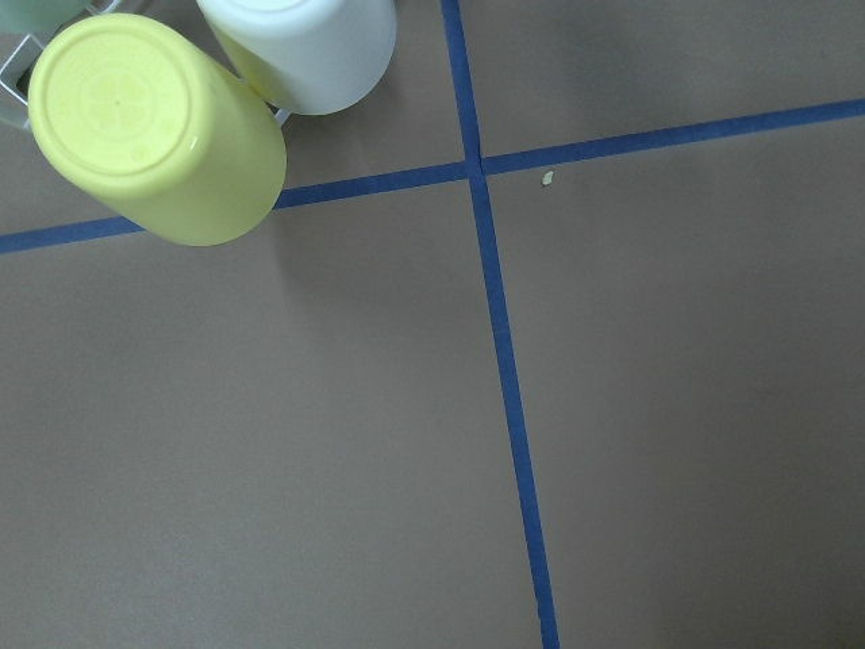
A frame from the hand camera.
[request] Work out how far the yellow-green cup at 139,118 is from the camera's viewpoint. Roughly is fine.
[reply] around 19 cm
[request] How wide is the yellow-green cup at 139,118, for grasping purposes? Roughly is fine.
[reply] around 6 cm
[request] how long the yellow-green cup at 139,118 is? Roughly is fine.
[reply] around 10 cm
